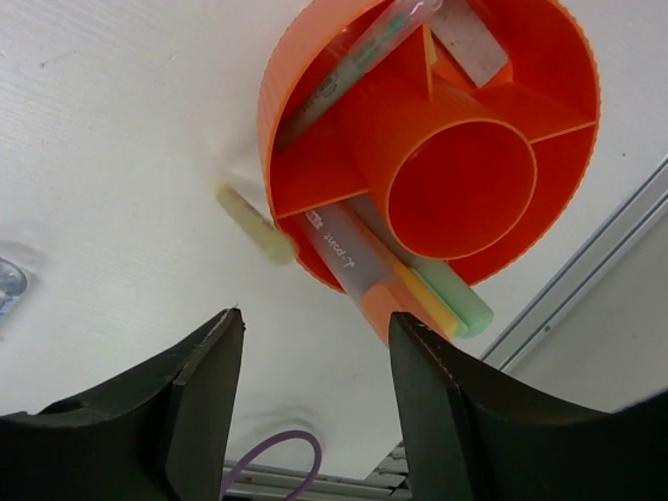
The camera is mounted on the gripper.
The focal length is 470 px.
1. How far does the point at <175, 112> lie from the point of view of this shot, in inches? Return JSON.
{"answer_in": 10}
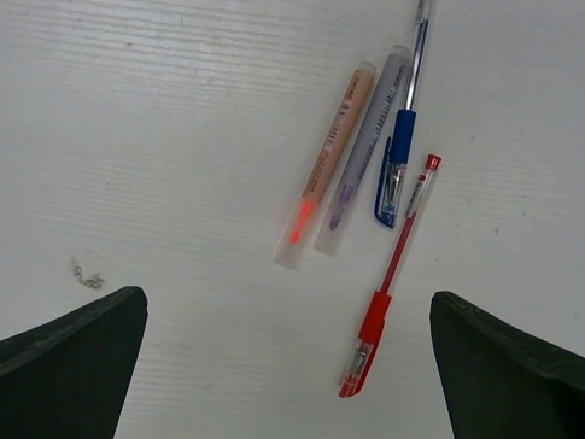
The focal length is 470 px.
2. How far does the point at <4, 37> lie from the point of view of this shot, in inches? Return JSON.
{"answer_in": 10}
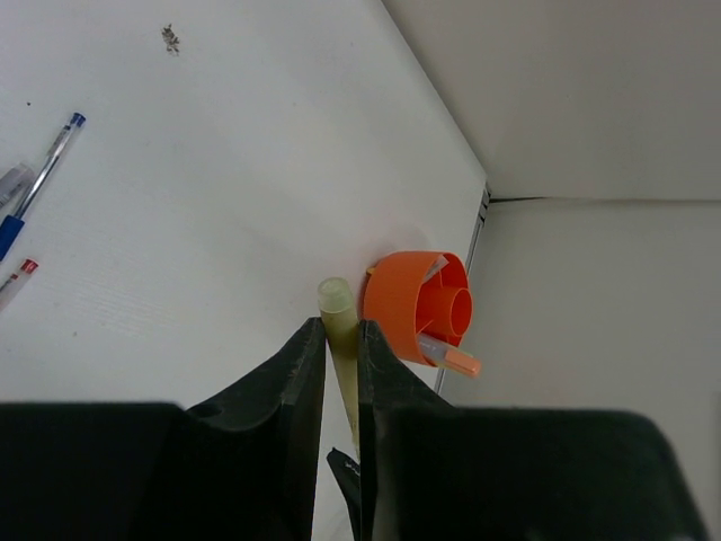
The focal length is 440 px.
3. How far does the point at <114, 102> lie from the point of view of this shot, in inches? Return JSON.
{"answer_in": 13}
